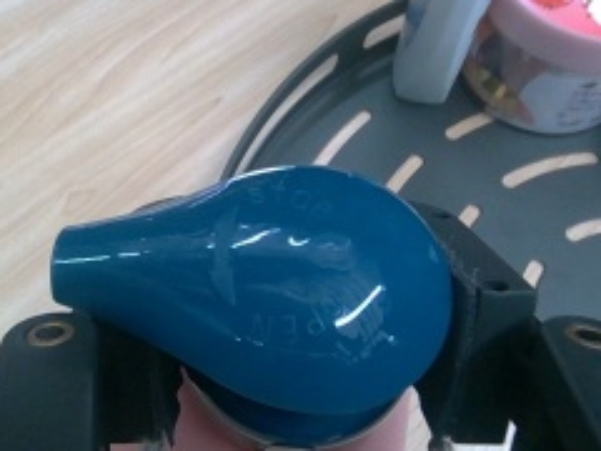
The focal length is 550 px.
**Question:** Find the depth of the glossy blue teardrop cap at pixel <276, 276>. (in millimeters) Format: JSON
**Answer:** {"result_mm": 74}

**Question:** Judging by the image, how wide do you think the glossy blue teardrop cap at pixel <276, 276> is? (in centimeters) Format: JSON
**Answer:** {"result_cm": 4.7}

